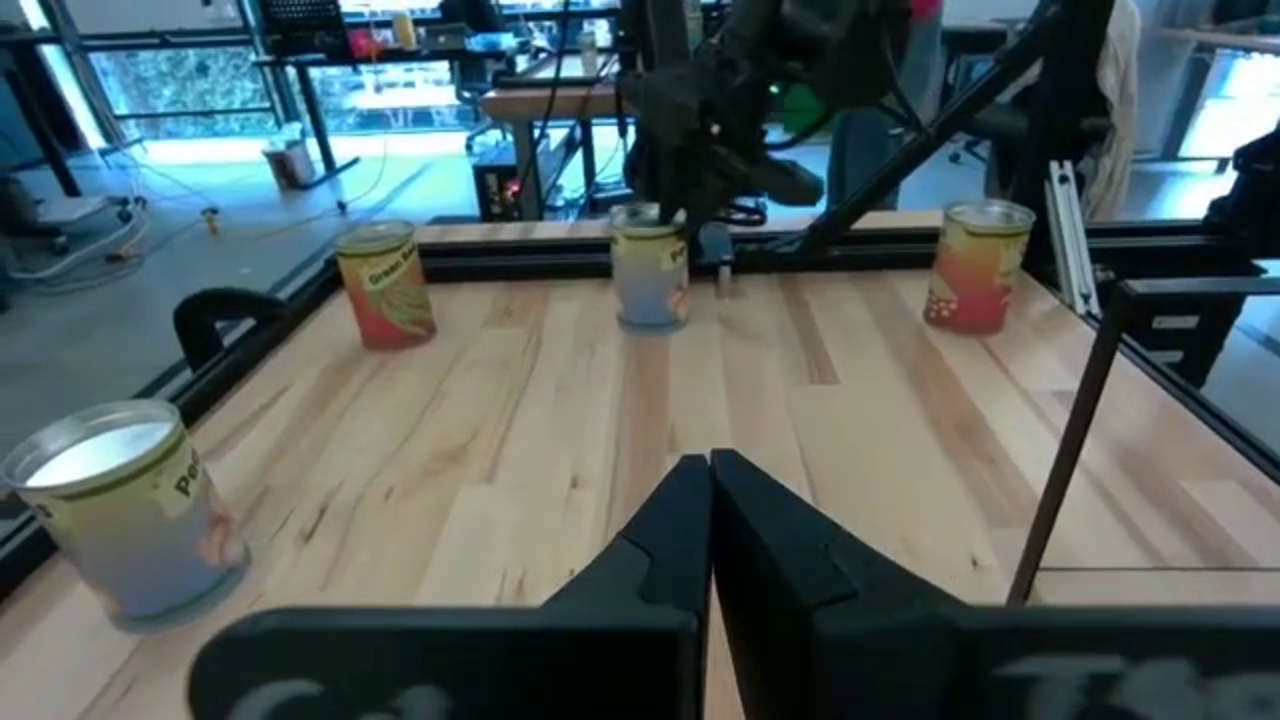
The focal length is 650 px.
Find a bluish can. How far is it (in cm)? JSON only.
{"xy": [651, 251], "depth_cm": 53.4}
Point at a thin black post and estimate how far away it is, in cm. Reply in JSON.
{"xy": [1105, 351], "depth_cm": 22.2}
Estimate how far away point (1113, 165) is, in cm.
227.5
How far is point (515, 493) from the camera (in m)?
0.404
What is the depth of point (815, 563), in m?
0.067
